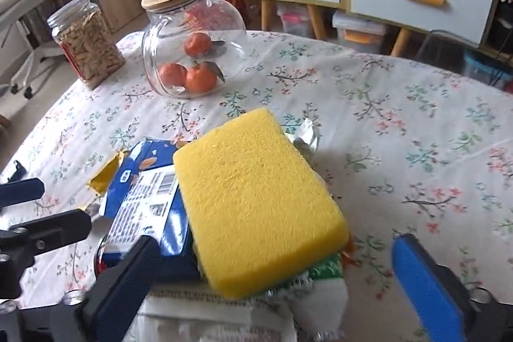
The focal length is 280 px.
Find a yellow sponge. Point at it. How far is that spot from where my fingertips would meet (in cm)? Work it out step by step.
Where the fingertips would meet: at (279, 235), depth ≈ 12.9 cm
Yellow sponge: at (264, 218), depth ≈ 10.7 cm
Ahead = object depth - fingertip depth = 10.7 - 12.9 = -2.2 cm
Right of the fingertips ≈ -0.6 cm
Down from the fingertips ≈ -1.3 cm
Distance = √(ahead² + right² + down²) = √((-2.2)² + (-0.6)² + (-1.3)²) = 2.6 cm
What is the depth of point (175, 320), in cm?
13.0
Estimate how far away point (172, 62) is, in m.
0.27
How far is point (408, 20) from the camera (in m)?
0.61
